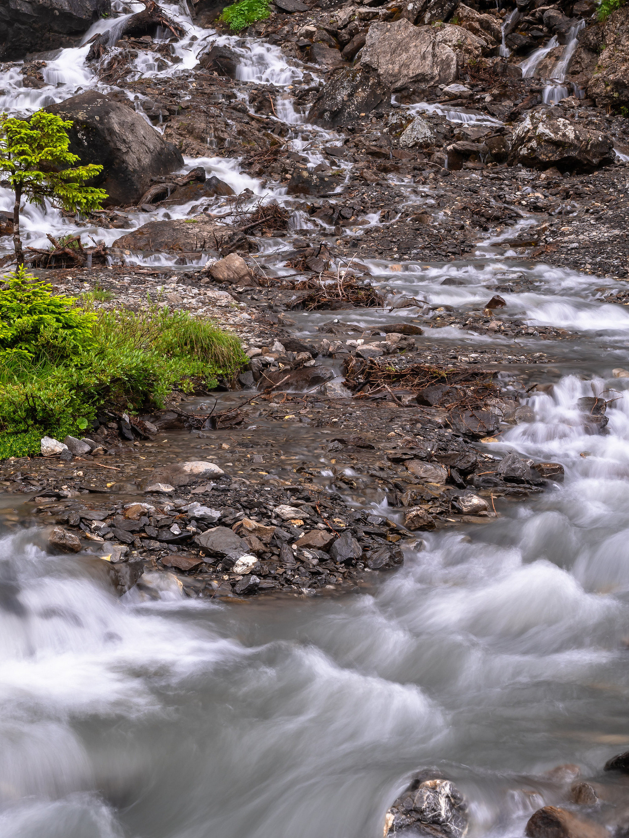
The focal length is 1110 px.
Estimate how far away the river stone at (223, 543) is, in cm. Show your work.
Opposite edges: (196, 535), (250, 549)
Physical size ≈ 32.3 cm
Apparent size = sqrt((250 - 196)^2 + (549 - 535)^2) = 56 px
Distance = focal length * physical size / apparent size = 1110 * 32.3 / 56 = 640.2 cm
